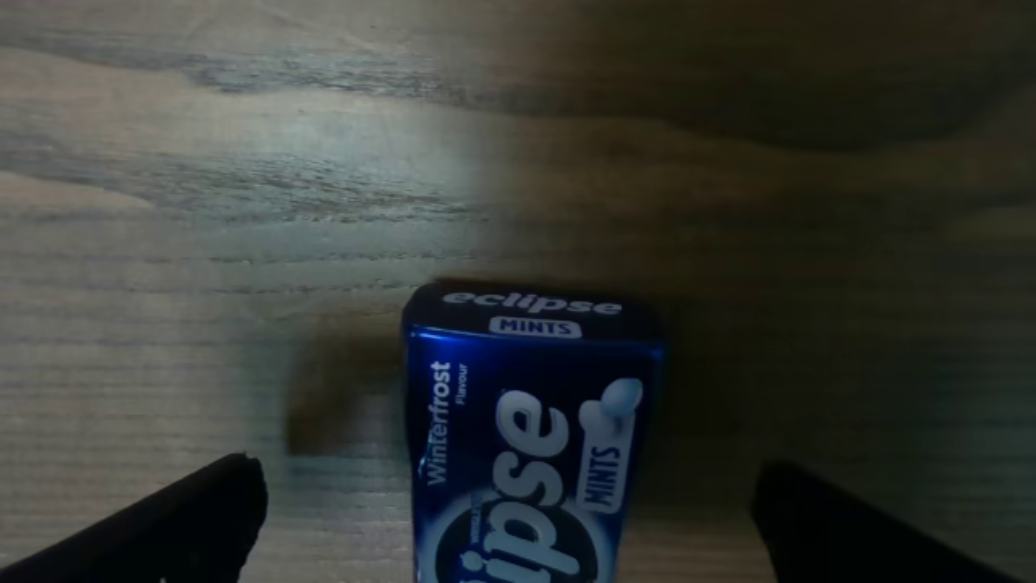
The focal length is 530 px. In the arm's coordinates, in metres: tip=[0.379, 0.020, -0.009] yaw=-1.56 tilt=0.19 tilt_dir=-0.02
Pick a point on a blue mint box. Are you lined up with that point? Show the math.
Blue mint box: pixel (534, 421)
Spot straight below the gripper: (516, 459)
Error right in the picture ≈ 0.002 m
Error up in the picture ≈ 0.019 m
Picture right, in the arm's axes = (cos(yaw), sin(yaw)) = (cos(-1.56), sin(-1.56)) = (0.011, -1.000)
Picture up, in the arm's axes = (-sin(yaw), cos(yaw)) = (1.000, 0.011)
Move = error right × picture right + error up × picture up = 0.002 × (0.011, -1.000) + 0.019 × (1.000, 0.011) = (0.019, -0.002) m
Goal = tip + move = (0.379, 0.020) + (0.019, -0.002) = (0.398, 0.018) m
Length of the move = √(0.019² + (-0.002)²) = 0.019 m
Lined up (within 0.02 m)? 0.019 < 0.02, so yes
